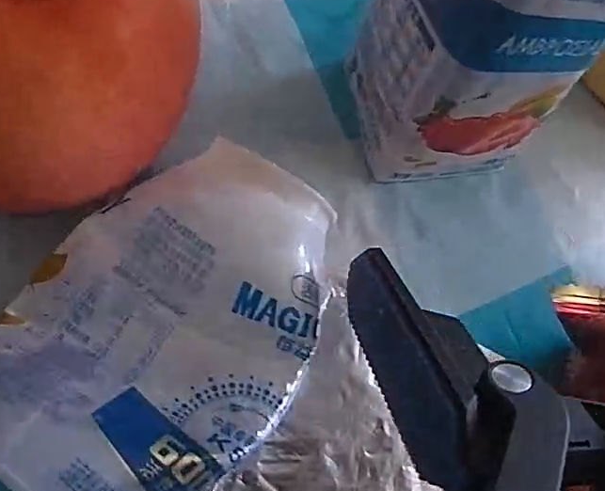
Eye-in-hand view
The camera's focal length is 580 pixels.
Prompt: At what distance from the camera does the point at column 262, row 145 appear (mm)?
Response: About 155 mm.

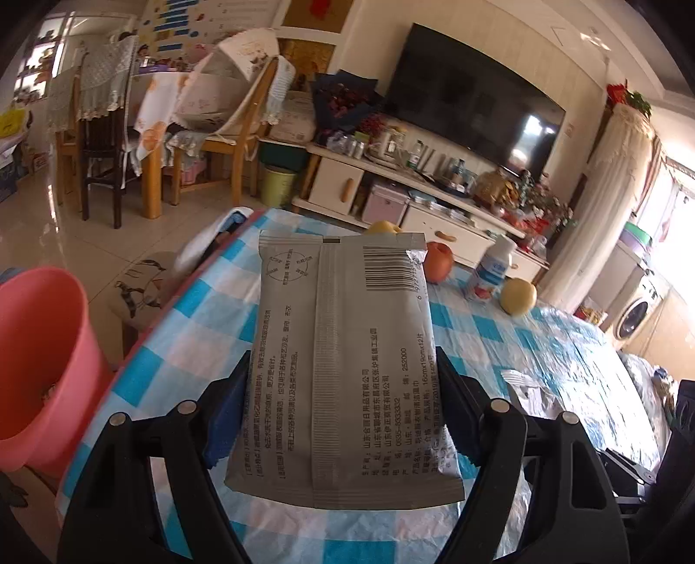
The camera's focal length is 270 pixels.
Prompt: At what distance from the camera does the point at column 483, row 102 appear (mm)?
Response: About 1233 mm.

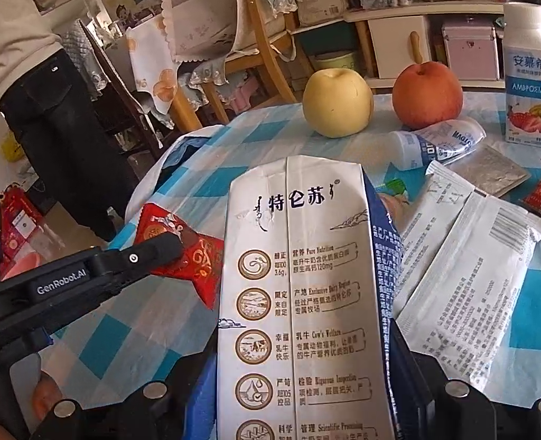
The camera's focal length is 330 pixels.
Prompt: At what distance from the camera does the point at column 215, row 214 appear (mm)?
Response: About 339 mm.

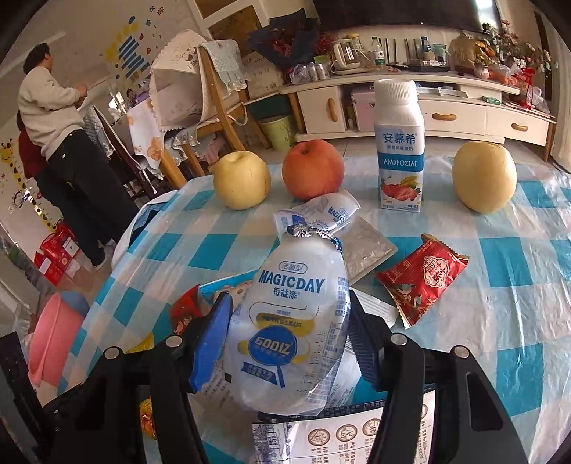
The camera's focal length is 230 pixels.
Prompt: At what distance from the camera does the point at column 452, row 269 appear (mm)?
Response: About 142 mm.

